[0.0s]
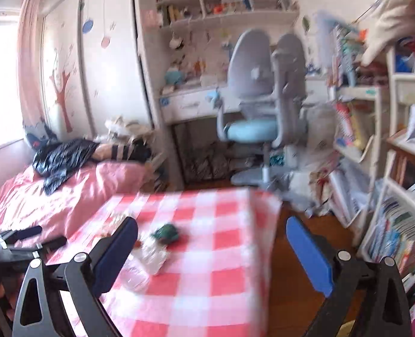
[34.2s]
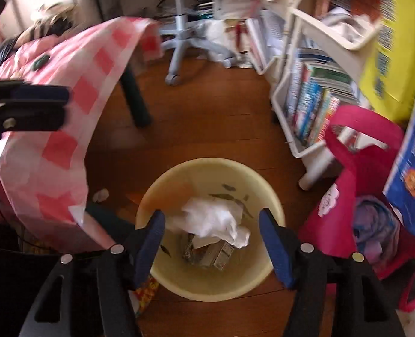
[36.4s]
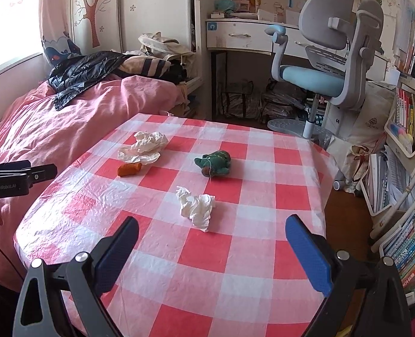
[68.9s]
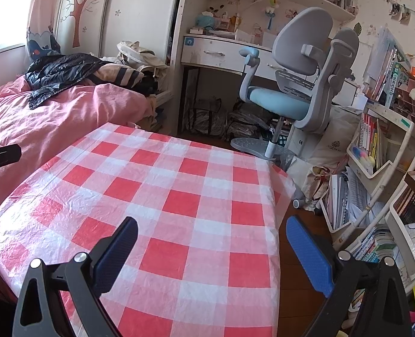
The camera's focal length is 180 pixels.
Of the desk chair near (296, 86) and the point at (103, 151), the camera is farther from the desk chair near (296, 86).
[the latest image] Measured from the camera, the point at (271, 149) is 935 mm away.
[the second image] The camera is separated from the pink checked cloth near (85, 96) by 232 mm.
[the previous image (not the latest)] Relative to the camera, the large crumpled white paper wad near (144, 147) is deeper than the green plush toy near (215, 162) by 47 mm.
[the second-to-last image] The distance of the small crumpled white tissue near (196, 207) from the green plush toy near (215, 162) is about 93 mm.
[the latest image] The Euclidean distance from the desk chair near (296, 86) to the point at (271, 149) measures 384 mm.
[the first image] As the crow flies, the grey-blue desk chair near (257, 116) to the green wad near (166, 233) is 596 mm.
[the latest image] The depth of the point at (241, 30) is 1251 mm.
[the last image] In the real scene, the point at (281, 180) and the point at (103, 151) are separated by 450 mm, point to point.
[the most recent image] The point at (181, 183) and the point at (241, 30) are 1562 mm apart.
